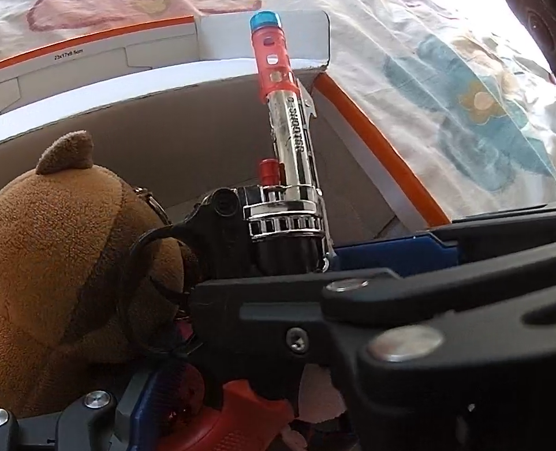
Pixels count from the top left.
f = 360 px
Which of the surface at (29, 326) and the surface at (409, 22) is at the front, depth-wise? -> The surface at (29, 326), by the look of it.
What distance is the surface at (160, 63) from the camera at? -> Somewhere near 265 mm.
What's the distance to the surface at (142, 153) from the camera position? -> Roughly 151 mm from the viewpoint.
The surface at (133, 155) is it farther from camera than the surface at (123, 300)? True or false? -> True.
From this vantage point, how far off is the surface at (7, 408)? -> The camera is 65 mm from the surface at (7, 408).
